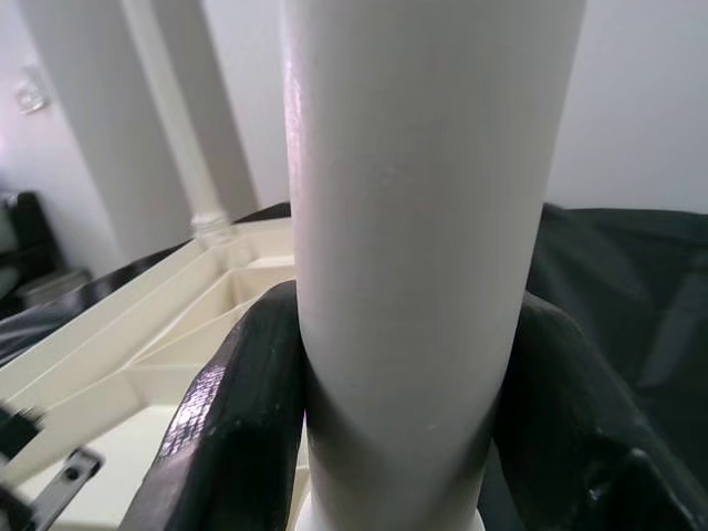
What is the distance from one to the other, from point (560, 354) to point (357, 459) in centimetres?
3.4

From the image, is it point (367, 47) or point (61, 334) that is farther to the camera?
point (61, 334)

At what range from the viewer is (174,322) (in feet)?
1.38

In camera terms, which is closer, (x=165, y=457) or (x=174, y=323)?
(x=165, y=457)

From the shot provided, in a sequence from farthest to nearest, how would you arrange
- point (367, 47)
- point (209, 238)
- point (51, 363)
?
point (209, 238)
point (51, 363)
point (367, 47)

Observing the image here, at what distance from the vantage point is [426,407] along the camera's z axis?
0.06 meters

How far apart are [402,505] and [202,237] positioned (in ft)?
1.81

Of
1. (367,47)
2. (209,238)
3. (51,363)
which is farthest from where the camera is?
(209,238)

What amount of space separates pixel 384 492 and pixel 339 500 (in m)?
0.01

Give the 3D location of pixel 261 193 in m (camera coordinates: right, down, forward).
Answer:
(-0.180, -0.131, 0.880)

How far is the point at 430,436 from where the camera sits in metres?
0.07

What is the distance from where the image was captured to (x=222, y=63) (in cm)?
82.3

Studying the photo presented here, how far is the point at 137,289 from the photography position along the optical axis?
0.45 metres

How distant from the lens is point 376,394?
2.45 inches

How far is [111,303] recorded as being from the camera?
0.42 m

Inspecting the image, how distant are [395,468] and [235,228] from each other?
550 millimetres

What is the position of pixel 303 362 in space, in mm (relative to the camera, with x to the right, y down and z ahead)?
(-8, 16, 70)

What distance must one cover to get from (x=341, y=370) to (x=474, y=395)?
0.02 m

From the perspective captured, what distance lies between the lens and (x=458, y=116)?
5.2 cm

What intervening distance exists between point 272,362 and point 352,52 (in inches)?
1.64

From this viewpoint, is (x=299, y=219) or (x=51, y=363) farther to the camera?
(x=51, y=363)

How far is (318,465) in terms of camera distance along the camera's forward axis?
0.08m

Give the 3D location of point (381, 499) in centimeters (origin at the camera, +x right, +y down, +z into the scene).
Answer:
(0.4, 3.8, 7.0)
